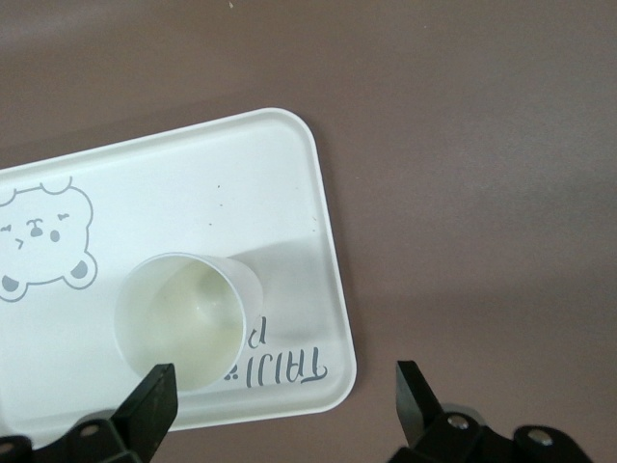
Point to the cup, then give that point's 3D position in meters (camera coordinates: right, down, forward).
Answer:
(183, 318), at (-0.097, 0.065, 0.284)

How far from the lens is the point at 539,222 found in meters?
0.258

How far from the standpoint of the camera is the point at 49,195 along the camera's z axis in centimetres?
29.8

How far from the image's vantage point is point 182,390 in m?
0.202

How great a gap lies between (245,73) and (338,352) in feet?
0.719

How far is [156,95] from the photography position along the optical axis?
0.947 ft

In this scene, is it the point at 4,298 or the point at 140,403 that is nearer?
the point at 140,403

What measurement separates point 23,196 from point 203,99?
0.553 feet

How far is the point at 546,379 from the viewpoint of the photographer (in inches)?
10.17

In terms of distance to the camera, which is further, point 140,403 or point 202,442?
point 202,442

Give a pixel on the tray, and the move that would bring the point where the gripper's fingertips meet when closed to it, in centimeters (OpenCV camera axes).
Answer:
(194, 182), offset (-7.8, -9.8, 12.0)

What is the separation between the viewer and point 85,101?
29.6 cm

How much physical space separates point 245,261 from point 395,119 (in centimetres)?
15.2

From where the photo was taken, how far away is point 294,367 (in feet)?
0.907

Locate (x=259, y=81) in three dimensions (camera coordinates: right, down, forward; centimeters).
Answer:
(-3.8, -11.4, 28.0)

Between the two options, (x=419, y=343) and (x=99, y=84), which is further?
(x=99, y=84)

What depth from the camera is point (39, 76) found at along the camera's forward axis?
0.300m

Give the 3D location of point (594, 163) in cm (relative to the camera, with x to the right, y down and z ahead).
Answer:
(19.5, -4.8, 25.4)

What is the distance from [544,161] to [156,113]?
0.944ft
